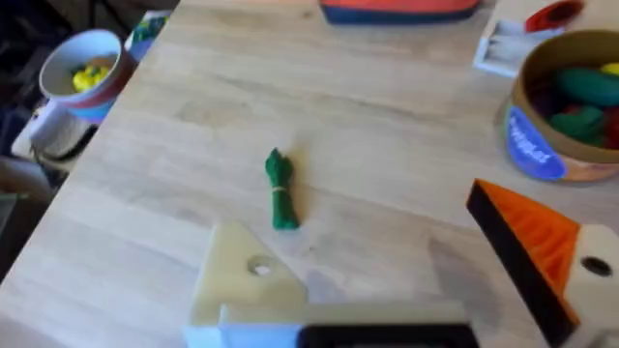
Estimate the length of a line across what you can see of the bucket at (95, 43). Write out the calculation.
Real span ≈ 15.6 cm
Opposite edges: (64, 105), (110, 33)
Apparent span = sqrt((110 - 64)^2 + (105 - 33)^2) = 85 px
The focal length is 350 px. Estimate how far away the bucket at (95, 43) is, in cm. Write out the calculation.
Distance from the camera = focal length * real span / apparent span = 350 * 15.6 / 85 = 64.2 cm
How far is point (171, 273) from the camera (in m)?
0.427
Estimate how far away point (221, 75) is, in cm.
54.7
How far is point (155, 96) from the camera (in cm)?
55.5
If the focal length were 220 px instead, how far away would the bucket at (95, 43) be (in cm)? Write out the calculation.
Distance from the camera = focal length * real span / apparent span = 220 * 15.6 / 85 = 40.4 cm
